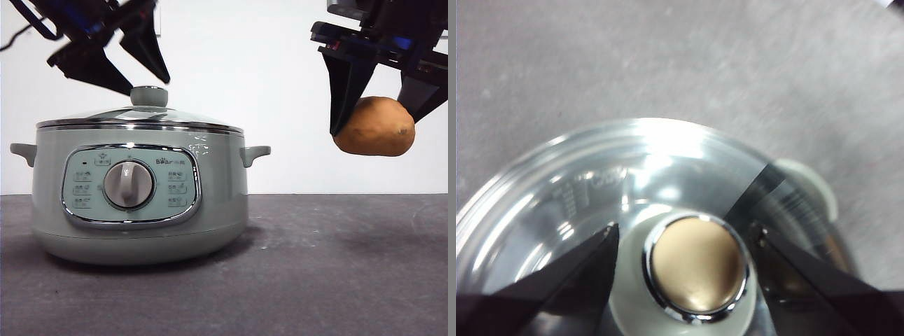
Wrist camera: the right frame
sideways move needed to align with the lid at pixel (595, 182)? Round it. 6 cm left
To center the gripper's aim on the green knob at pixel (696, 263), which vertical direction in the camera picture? down
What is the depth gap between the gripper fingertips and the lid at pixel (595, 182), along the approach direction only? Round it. about 9 cm
